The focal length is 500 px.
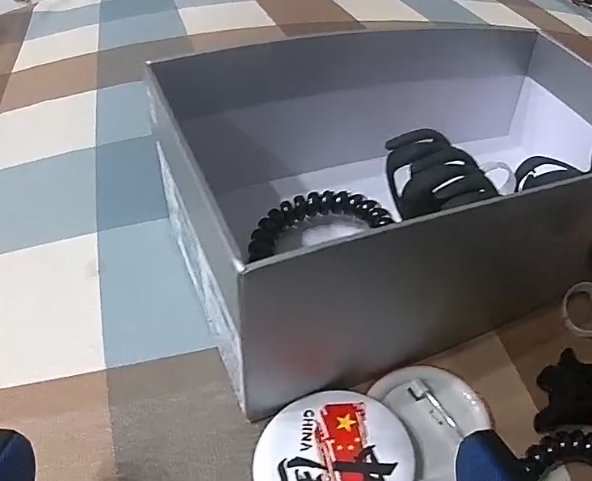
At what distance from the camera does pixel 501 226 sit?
11.7 centimetres

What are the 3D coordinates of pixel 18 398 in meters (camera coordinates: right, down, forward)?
(-0.085, 0.047, 0.131)

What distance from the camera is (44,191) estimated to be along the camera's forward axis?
0.653 feet

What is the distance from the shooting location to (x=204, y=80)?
16.5cm

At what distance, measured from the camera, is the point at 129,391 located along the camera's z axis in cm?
13.6

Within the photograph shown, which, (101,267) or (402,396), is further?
(101,267)

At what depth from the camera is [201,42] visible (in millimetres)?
312

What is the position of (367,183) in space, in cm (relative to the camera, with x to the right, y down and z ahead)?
(3.0, -2.4, 20.8)

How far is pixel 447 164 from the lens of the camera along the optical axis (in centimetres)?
14.9

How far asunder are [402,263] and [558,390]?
75mm

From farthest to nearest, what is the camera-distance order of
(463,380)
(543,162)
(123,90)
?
(123,90), (543,162), (463,380)

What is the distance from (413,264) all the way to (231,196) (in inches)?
4.05

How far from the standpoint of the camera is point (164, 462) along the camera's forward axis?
0.122 m

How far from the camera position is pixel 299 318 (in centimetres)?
10.7

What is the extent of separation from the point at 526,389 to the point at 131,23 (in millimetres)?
356

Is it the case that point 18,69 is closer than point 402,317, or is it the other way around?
point 402,317

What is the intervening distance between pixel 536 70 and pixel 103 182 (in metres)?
0.207

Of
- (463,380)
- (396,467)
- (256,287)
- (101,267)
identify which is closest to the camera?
(256,287)

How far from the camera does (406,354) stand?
143 millimetres

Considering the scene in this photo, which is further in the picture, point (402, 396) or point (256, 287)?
point (402, 396)

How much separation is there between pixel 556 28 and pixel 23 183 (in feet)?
1.550

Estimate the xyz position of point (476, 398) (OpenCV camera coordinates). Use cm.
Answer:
(5.5, 4.6, 13.7)

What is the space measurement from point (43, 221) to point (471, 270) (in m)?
0.162
